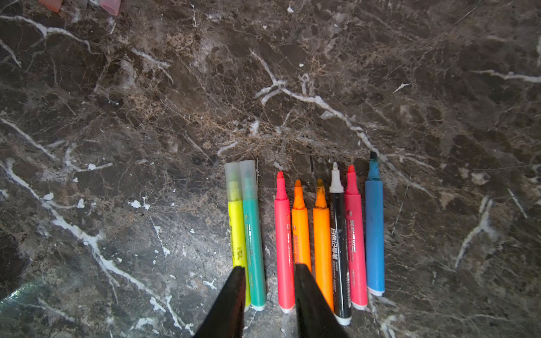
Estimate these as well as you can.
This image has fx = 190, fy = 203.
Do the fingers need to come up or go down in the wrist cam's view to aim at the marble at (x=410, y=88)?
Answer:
up
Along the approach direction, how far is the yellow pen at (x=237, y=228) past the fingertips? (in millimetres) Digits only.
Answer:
74
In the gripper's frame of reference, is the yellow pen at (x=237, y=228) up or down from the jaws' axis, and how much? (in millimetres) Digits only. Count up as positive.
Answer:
-40
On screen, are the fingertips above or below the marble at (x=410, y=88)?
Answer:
Below
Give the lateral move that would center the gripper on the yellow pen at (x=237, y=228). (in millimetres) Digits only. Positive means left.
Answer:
32
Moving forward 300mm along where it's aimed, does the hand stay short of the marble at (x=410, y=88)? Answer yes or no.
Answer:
No
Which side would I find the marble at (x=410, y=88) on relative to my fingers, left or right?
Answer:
right
